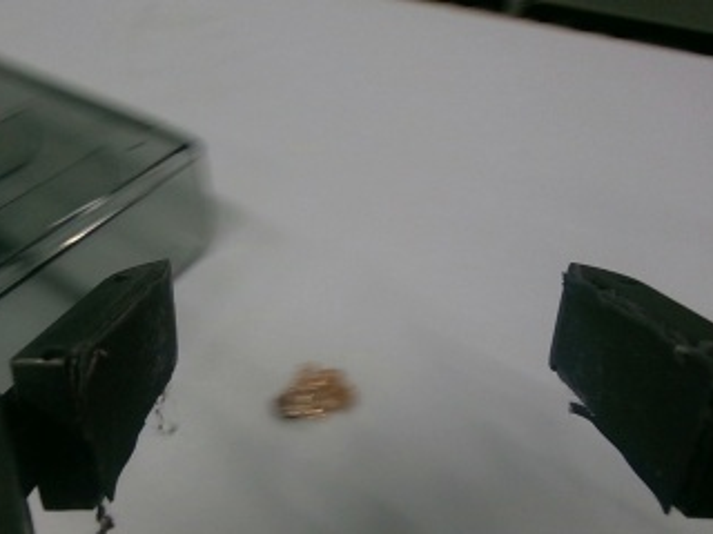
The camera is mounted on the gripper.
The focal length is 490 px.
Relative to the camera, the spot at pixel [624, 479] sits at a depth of 14.9 centimetres.
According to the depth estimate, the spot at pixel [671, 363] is 7.1 centimetres from the camera.
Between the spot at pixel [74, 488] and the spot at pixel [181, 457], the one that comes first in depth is the spot at pixel [74, 488].
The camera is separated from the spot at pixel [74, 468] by 6.3 centimetres.
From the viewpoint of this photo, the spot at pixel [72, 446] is 6.1 centimetres away.
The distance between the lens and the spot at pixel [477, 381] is 16.8 centimetres.
